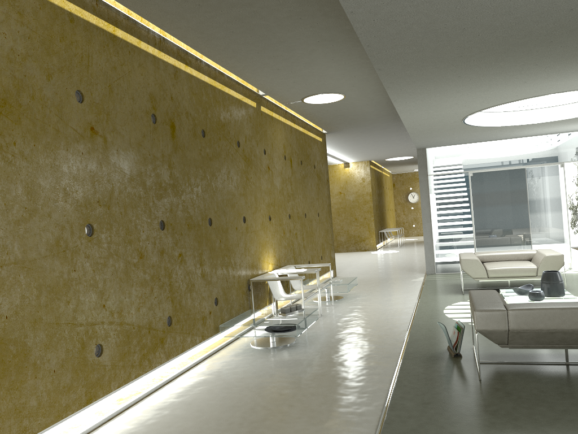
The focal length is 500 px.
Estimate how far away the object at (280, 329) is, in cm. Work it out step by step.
Edge pixels: (268, 328), (295, 328)
Actual size ≈ 29.9 cm
Apparent size = 295 - 268 = 27 px
Depth = focal length · actual size / apparent size = 500 · 29.9 / 27 = 553.7 cm
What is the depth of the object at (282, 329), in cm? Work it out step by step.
Edge pixels: (264, 329), (296, 328)
Actual size ≈ 35.8 cm
Apparent size = √((296 - 264)² + (329 - 328)²) = 32 px
Depth = focal length · actual size / apparent size = 500 · 35.8 / 32 = 559.4 cm
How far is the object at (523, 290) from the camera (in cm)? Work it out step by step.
Edge pixels: (514, 291), (533, 286)
Actual size ≈ 25.8 cm
Apparent size = √((533 - 514)² + (291 - 286)²) = 20 px
Depth = focal length · actual size / apparent size = 500 · 25.8 / 20 = 645.0 cm
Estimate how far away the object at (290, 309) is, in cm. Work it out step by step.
Edge pixels: (280, 310), (302, 307)
Actual size ≈ 27.0 cm
Apparent size = √((302 - 280)² + (310 - 307)²) = 22 px
Depth = focal length · actual size / apparent size = 500 · 27.0 / 22 = 613.6 cm
